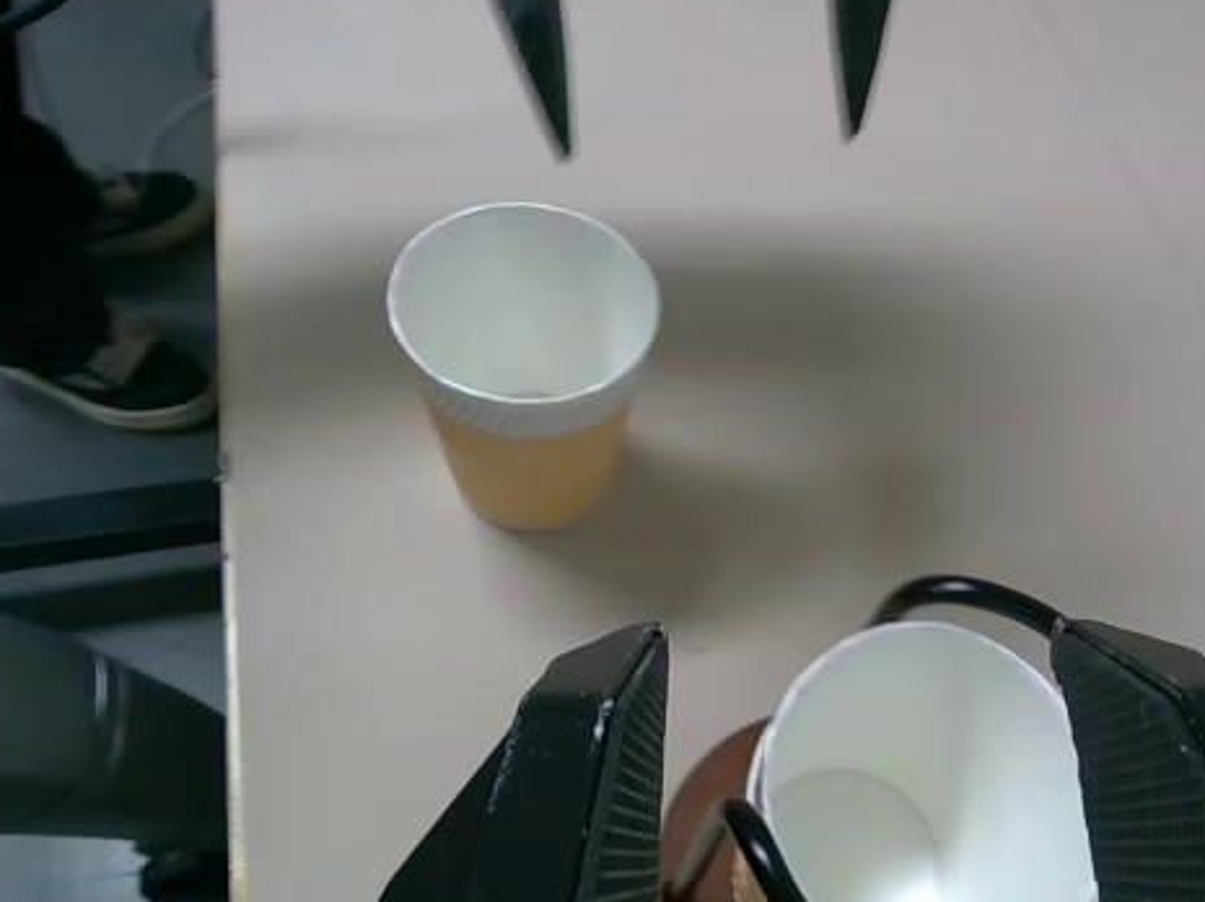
In this image, is the tan paper cup at (x=522, y=304) narrower than 4 centimetres? Reply YES or NO.
Answer: NO
What's the depth to the tan paper cup at (x=522, y=304)? Roughly is fine. Say it as you would aloud.
Answer: thirty-three centimetres
